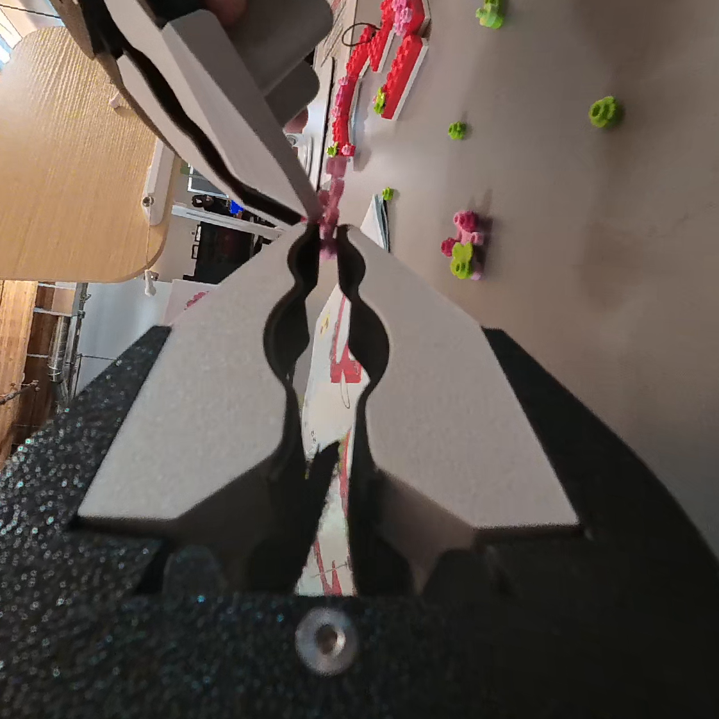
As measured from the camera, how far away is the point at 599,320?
0.132 meters

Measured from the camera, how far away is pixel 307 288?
12.7 centimetres

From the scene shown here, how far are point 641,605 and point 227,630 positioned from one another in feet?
0.146

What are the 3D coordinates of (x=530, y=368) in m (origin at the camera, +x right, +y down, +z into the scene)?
(0.028, 0.000, 0.091)

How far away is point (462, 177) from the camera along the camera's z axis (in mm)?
206

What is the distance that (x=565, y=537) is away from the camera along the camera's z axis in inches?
2.73

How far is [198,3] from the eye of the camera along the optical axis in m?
0.123

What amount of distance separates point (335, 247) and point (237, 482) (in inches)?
3.12

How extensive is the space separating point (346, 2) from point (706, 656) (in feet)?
1.855

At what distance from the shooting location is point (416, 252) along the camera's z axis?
0.809 ft

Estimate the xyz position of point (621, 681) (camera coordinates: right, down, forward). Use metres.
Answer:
(0.023, 0.028, 0.054)

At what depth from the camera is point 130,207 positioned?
1.638ft

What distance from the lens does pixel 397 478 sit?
0.239ft

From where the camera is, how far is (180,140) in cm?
16.7

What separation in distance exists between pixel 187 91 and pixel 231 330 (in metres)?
0.084

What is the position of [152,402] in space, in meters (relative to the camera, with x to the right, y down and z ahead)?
(-0.032, 0.006, 0.080)
